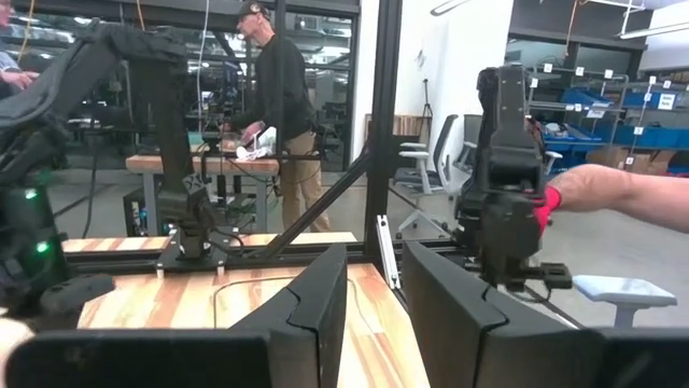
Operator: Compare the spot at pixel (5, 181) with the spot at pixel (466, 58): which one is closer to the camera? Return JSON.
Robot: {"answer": "spot at pixel (5, 181)"}
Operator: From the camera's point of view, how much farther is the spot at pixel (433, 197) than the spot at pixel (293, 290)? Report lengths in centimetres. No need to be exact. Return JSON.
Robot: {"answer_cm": 343}
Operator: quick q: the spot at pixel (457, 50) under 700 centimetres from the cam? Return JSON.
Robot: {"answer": true}
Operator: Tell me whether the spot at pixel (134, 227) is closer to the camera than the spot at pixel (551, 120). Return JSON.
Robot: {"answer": true}
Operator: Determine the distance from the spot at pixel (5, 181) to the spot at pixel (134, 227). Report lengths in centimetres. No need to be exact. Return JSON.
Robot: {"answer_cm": 256}
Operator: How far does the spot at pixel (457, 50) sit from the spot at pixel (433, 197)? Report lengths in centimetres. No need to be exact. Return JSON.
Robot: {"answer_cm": 151}
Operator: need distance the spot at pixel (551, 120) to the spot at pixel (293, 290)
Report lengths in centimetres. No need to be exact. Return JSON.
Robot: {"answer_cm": 439}
